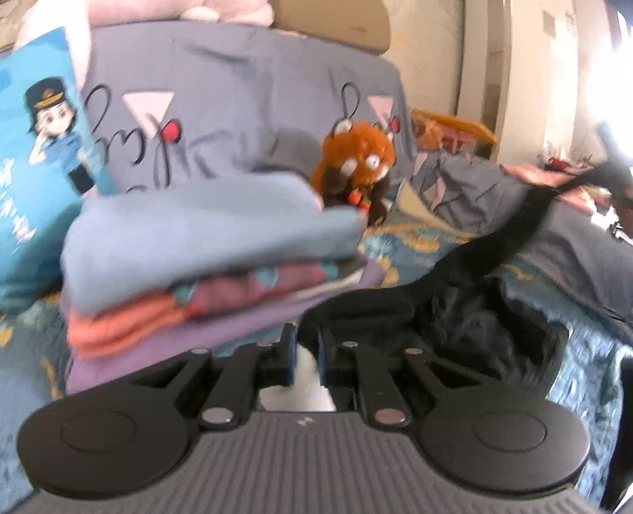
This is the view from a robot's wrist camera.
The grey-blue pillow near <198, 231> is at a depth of 24.8 cm.
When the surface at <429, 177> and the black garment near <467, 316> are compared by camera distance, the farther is the surface at <429, 177>.
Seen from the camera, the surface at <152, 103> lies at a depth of 45.3 cm.
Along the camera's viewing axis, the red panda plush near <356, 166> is 53.0 cm out.
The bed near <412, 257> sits 48.6 cm from the camera.
